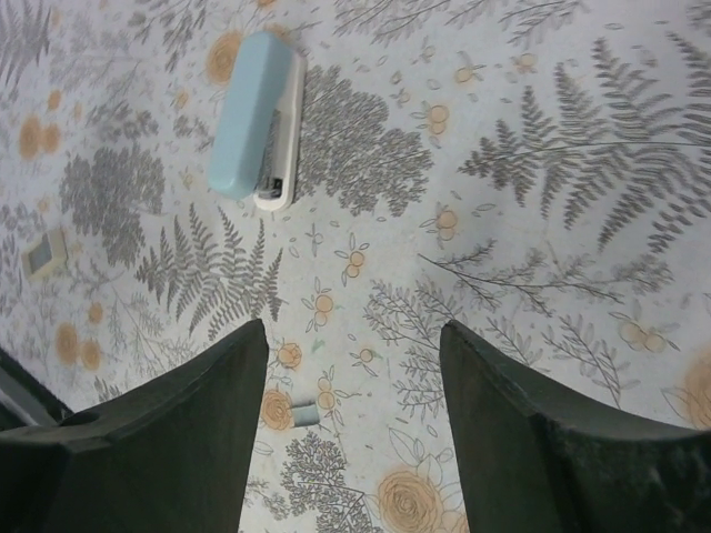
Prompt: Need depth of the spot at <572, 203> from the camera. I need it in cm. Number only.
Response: 23.5

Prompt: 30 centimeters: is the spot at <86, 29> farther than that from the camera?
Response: yes

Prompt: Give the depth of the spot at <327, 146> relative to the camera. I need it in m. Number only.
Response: 0.308

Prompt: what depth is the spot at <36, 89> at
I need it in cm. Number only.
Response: 49.2

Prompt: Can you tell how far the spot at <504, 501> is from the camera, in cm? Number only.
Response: 8.3

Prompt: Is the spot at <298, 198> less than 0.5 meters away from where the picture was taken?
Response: yes

